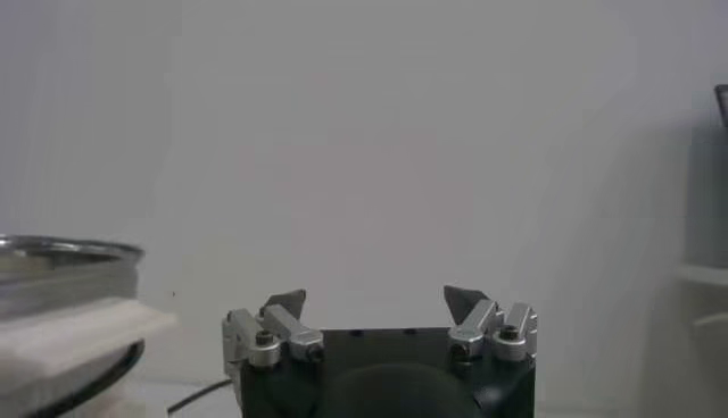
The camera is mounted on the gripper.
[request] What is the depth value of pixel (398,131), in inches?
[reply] 21.8
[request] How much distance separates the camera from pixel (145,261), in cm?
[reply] 55.6
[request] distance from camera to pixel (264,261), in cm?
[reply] 55.2
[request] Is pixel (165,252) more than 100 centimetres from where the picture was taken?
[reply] no
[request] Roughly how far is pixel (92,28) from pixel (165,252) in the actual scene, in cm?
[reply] 33.6
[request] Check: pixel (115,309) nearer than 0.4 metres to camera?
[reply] yes
